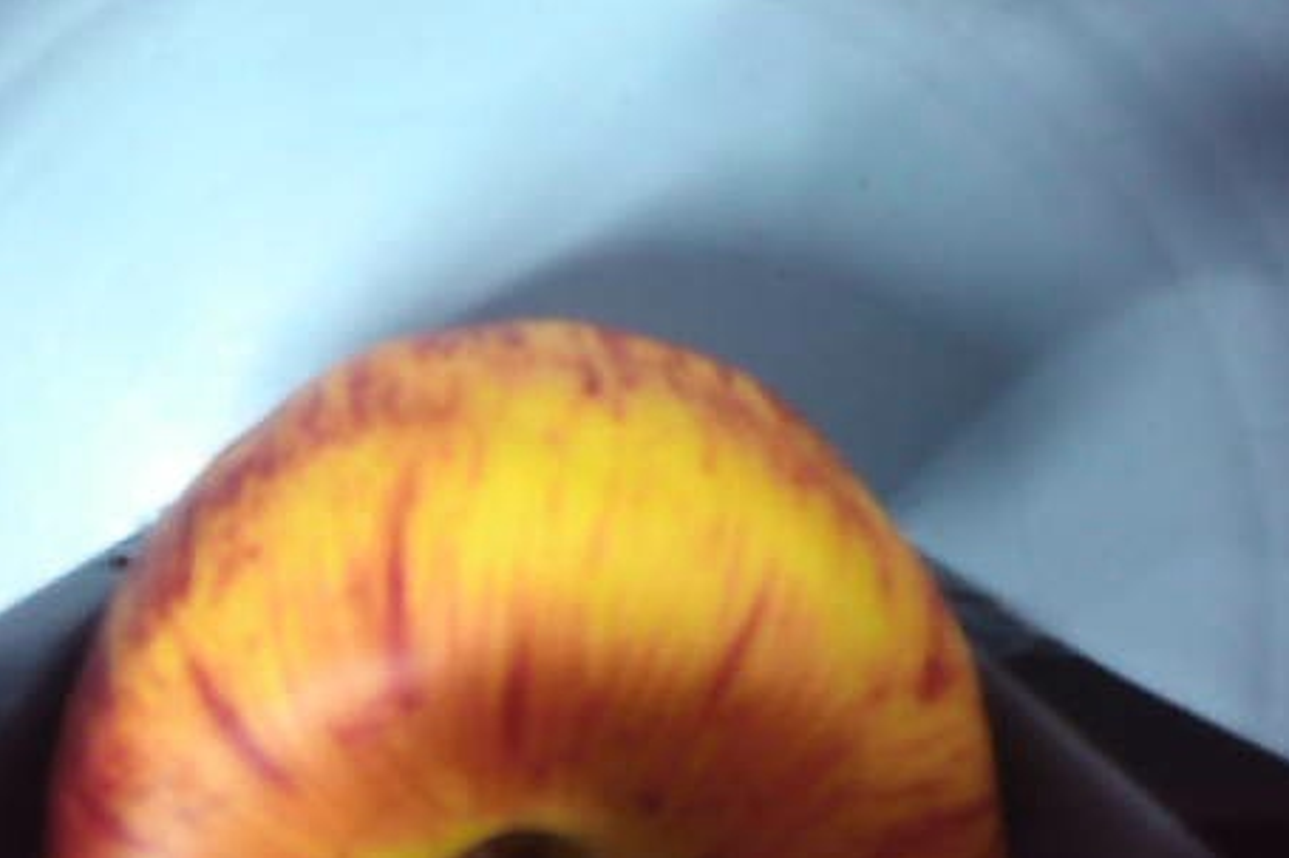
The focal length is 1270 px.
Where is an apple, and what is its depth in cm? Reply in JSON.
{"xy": [536, 598], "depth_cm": 7.1}
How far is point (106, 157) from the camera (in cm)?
13.8
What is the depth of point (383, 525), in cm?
7.3
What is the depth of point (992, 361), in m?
0.135
